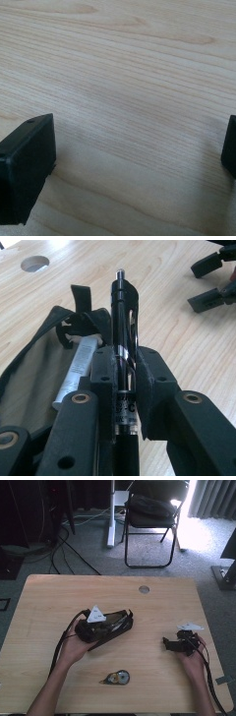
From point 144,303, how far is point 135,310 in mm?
194

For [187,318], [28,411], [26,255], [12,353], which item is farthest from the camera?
[26,255]

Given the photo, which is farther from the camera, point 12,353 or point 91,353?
point 12,353

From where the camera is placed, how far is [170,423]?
78mm

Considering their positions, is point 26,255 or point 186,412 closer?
point 186,412

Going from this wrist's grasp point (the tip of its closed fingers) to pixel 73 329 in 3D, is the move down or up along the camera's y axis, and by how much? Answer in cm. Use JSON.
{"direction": "up", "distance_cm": 4.0}

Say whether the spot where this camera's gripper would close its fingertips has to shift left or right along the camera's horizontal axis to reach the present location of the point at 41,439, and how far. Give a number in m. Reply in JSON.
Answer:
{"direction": "left", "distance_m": 0.026}

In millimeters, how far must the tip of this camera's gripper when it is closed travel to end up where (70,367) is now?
122

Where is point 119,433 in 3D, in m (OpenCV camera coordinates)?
(0.000, 0.031, 0.089)

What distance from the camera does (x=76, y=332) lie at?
0.241 m

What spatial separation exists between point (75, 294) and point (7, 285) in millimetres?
187

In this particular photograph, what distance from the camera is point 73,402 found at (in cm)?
7.0

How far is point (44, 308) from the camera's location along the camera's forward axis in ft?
0.986

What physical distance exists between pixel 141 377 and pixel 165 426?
0.072 ft

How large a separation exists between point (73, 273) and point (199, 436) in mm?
345

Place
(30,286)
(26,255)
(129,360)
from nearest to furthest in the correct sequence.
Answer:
(129,360) < (30,286) < (26,255)

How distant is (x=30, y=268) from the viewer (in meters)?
0.356

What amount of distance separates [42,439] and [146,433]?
0.039 metres

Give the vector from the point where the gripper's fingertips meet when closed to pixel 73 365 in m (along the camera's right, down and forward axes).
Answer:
(-0.050, 0.000, 0.111)

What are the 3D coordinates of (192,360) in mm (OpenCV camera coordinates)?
(88, 3, 260)

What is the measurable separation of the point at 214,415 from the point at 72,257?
0.382 meters

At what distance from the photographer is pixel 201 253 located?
39.3 cm

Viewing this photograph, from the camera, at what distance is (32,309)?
0.299 meters

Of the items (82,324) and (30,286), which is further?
(30,286)

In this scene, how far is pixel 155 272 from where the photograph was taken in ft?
1.169

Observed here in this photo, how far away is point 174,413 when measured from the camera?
0.073 meters

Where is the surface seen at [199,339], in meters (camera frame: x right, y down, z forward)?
(0.103, -0.023, 0.278)
